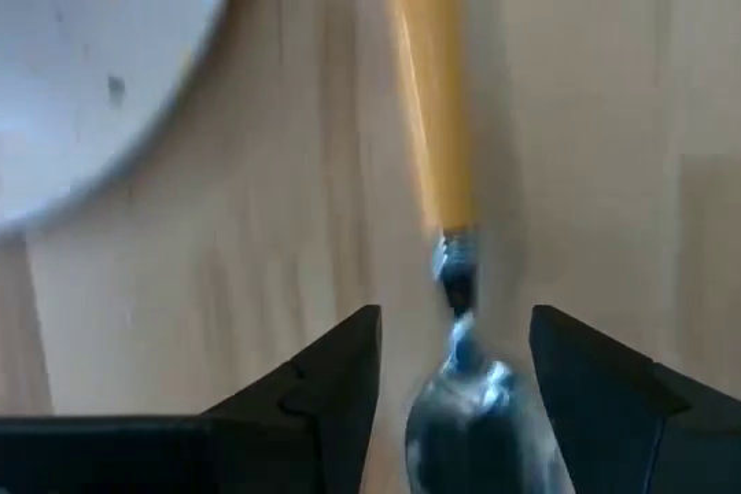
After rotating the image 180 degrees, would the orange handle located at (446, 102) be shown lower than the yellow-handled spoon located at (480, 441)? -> yes
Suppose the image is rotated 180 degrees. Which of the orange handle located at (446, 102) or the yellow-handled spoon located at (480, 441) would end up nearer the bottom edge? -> the orange handle
